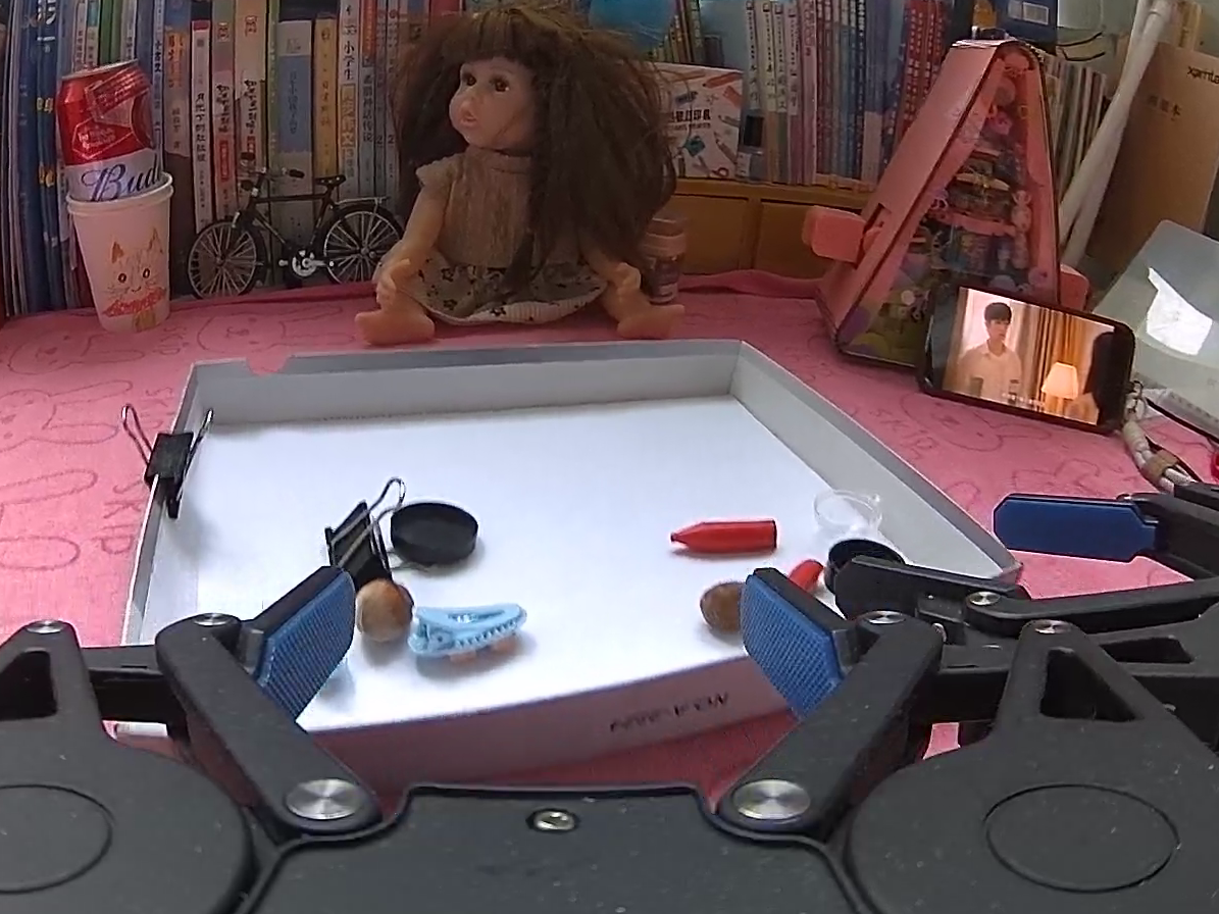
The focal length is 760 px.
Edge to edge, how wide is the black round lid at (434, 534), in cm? For the black round lid at (434, 534), the width is 3.3 cm.
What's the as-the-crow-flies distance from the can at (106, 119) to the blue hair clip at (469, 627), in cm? The 3D distance between the can at (106, 119) and the blue hair clip at (469, 627) comes to 38.8 cm.
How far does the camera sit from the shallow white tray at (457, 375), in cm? The distance between the lens and the shallow white tray at (457, 375) is 38.2 cm.
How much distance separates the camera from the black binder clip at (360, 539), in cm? The range from the camera to the black binder clip at (360, 539) is 26.0 cm.
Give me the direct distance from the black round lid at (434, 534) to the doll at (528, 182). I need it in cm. The 3D distance between the black round lid at (434, 534) and the doll at (528, 182) comes to 28.8 cm.
